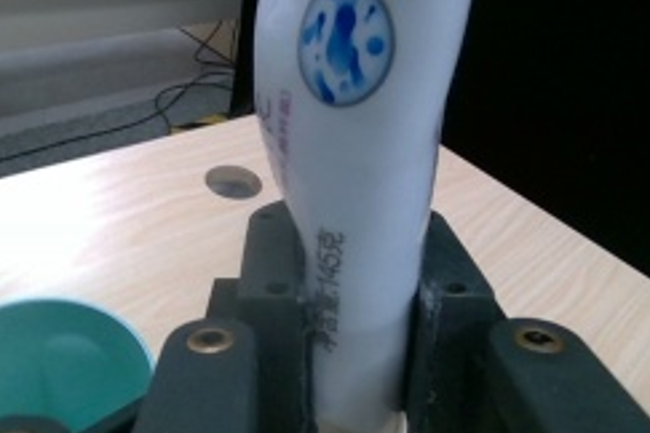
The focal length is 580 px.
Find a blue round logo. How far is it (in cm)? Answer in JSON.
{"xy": [346, 41], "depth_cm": 6.7}
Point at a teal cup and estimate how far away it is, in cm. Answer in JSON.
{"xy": [44, 356], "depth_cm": 25.4}
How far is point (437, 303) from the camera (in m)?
0.077
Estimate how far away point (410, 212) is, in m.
0.076
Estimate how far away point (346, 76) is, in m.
0.068
